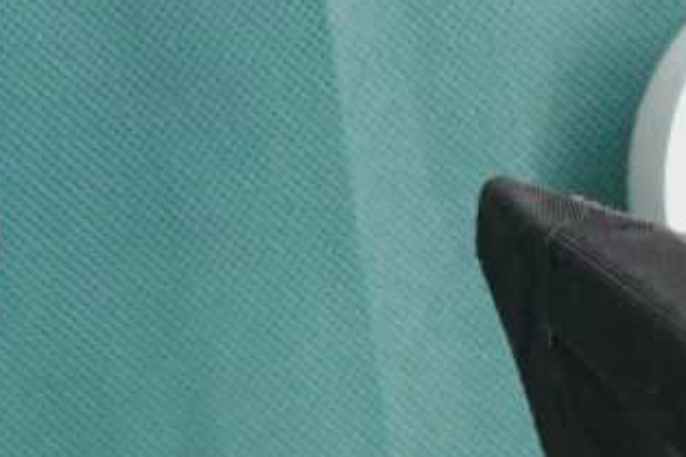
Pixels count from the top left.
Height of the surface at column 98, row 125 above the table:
0.0 cm
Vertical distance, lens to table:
21.3 cm
